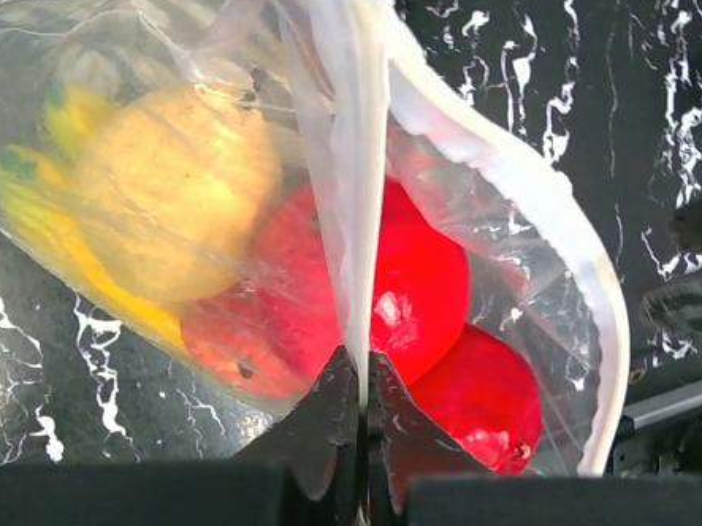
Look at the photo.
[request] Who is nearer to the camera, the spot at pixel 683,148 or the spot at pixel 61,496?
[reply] The spot at pixel 61,496 is closest.
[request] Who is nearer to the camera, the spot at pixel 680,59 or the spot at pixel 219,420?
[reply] The spot at pixel 219,420 is closest.
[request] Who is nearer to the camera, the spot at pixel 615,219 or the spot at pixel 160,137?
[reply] The spot at pixel 160,137 is closest.
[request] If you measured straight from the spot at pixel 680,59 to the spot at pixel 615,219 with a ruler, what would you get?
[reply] Approximately 137 mm.
